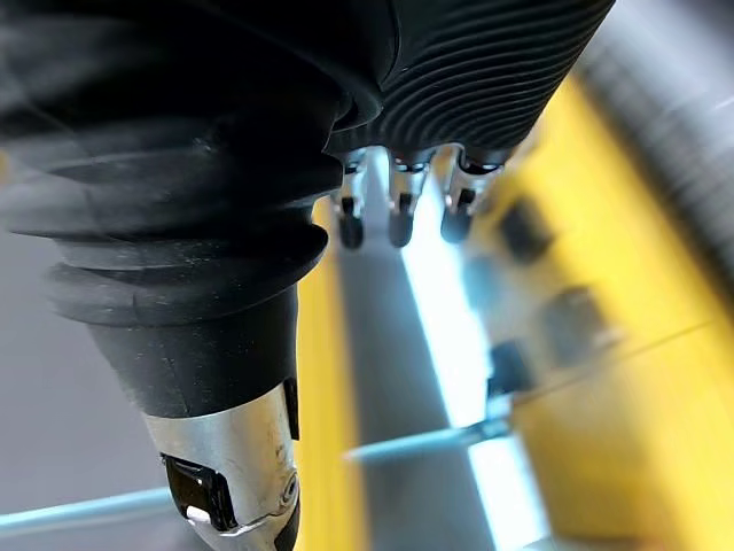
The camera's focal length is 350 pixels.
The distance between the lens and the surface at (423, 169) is 14.1 cm.
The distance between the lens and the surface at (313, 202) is 6.9 cm.
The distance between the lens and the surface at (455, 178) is 14.6 cm.
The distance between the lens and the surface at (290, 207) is 6.2 cm.
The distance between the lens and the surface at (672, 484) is 41.3 cm.
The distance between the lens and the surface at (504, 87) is 7.5 cm.
